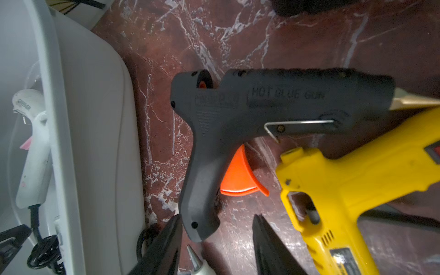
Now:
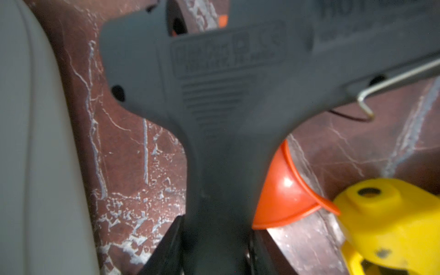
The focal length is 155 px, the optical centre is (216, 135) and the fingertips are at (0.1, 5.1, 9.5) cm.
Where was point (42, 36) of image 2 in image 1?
[127, 72]
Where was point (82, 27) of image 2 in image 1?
[145, 67]
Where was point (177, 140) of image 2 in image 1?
[190, 128]
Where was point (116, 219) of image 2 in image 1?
[155, 178]
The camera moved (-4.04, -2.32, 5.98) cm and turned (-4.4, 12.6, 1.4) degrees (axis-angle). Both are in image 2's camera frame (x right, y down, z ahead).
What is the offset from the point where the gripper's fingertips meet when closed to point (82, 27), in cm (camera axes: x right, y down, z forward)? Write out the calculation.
Same point in image 1: (145, 67)
Lens distortion: small, but non-square pixels can throw off triangulation
Depth by eye ≈ 10.1 cm
Right of the camera ≈ -8.8 cm
Down from the camera ≈ -6.6 cm
Offset = (right, down, depth) - fingertips = (-8.8, -6.6, 10.1) - (0.1, 5.1, 9.5) = (-8.9, -11.7, 0.6) cm
If I closed now, would that point be between the fingertips? no
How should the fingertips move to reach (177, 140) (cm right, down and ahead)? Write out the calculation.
Same point in image 1: (190, 128)
Lens distortion: small
Without the rotation = (190, 128) rotated by (4.4, -12.6, -1.4) degrees = (152, 116)
Disparity in x = 152 - 177 = -25 px
Pixels from centre = 152 - 216 = -64 px
Depth = (focal length × move right - pixels from centre × move ahead) / disparity = (155 × (-4.04) - (-64) × 5.98) / (-25) = (-626.2 - (-382.72)) / (-25) = -243.48 / (-25) = 9.7 cm
Right of the camera = (x - centre x) × depth / focal length = (177 - 216) × 9.7 / 155 = -2.4 cm
Down from the camera = (y - centre y) × depth / focal length = (140 - 135) × 9.7 / 155 = 0.3 cm
Offset = (right, down, depth) - fingertips = (-2.4, 0.3, 9.7) - (0.1, 5.1, 9.5) = (-2.5, -4.8, 0.2) cm
If I closed now, would that point be between the fingertips? no
